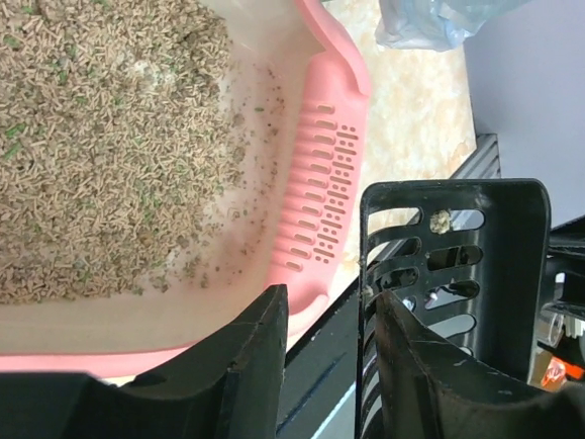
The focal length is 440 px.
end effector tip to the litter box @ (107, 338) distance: 19.9cm
